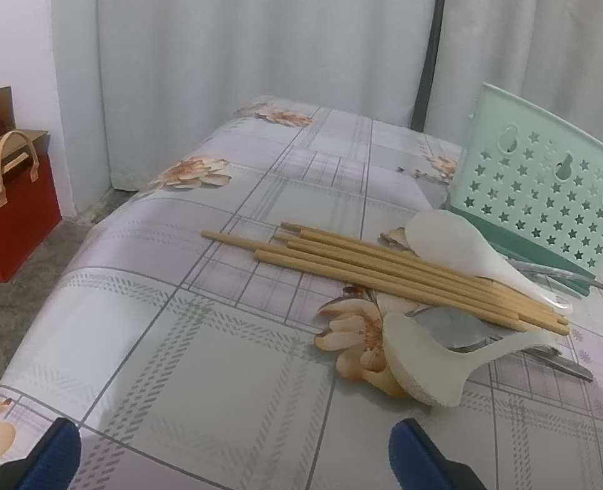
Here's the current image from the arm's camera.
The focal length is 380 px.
Pixel column 147, row 168 or pixel column 245, row 83, which one's closer? Answer: Pixel column 245, row 83
Does pixel column 265, row 78 appear closer to the camera than pixel column 196, row 421 in this picture? Answer: No
Camera distance of pixel column 224, row 96? Answer: Around 100.3 cm
Tell me how far into the scene pixel column 219, row 432 sits, measured from the camera. Answer: Around 13.9 cm
